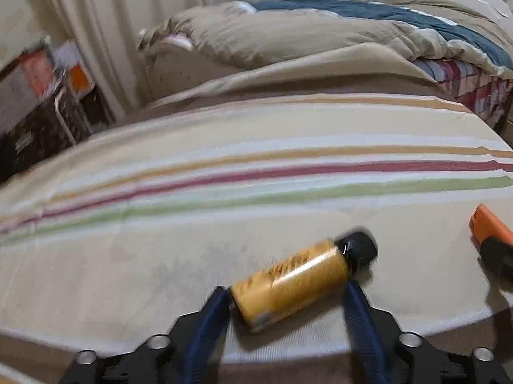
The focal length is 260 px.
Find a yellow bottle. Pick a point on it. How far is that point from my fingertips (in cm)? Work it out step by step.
Where the fingertips would meet: at (283, 293), depth ≈ 13.1 cm
Yellow bottle: at (295, 282), depth ≈ 10.5 cm
Ahead = object depth - fingertip depth = 10.5 - 13.1 = -2.6 cm
Right of the fingertips ≈ 0.5 cm
Down from the fingertips ≈ -1.1 cm
Distance = √(ahead² + right² + down²) = √((-2.6)² + 0.5² + (-1.1)²) = 2.9 cm
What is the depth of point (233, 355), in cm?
10.5
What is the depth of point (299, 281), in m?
0.106
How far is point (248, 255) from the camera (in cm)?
13.8
